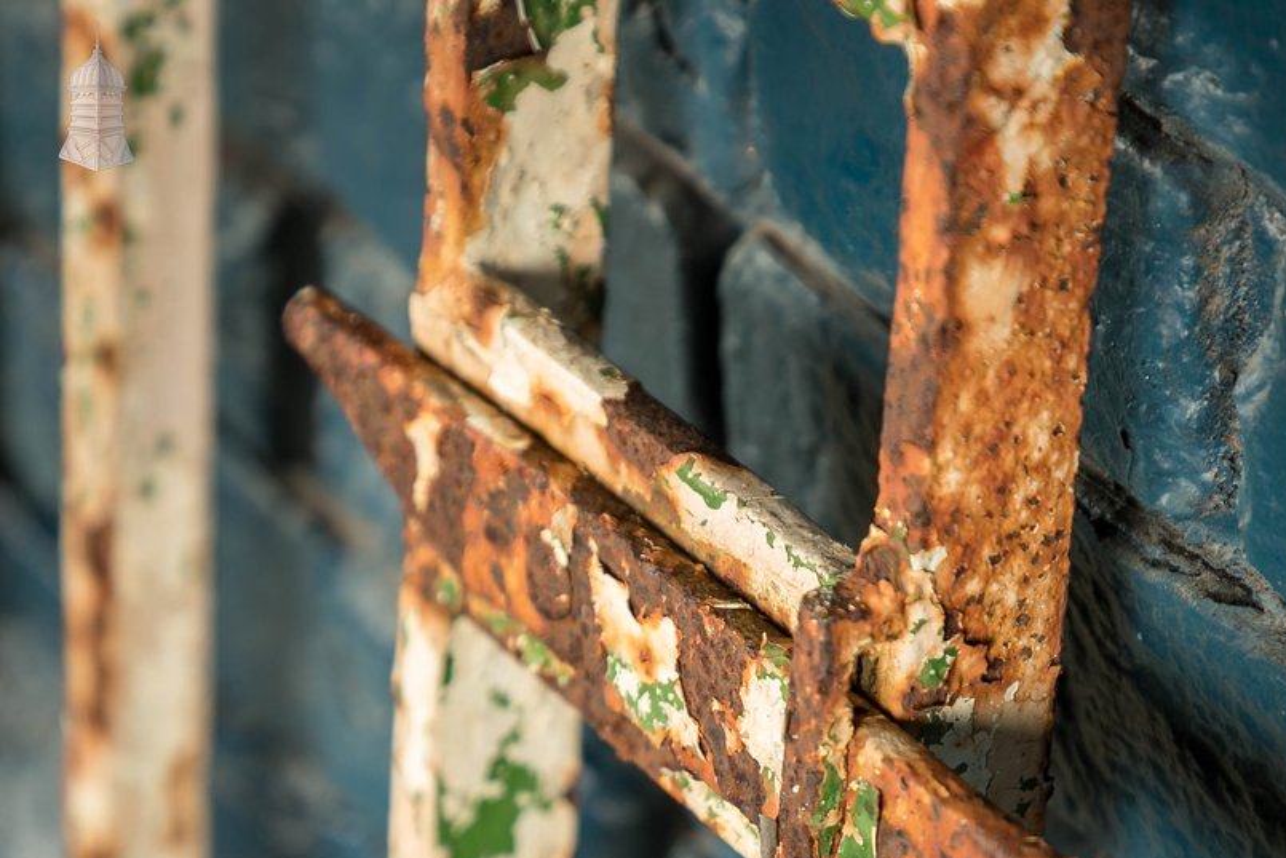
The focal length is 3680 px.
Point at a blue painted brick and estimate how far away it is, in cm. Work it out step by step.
Position in the image: (1178, 329)
Edge pixels: (1168, 515), (1187, 154)
Size in pixels = sqrt((1187 - 1168)**2 + (515 - 154)**2) = 361 px
True size ~ 6.5 cm
Depth = focal length * true size / size in pixels = 3680 * 6.5 / 361 = 66.3 cm
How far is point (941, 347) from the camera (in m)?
0.598
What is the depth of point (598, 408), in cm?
67.8
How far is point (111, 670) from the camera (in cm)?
95.1
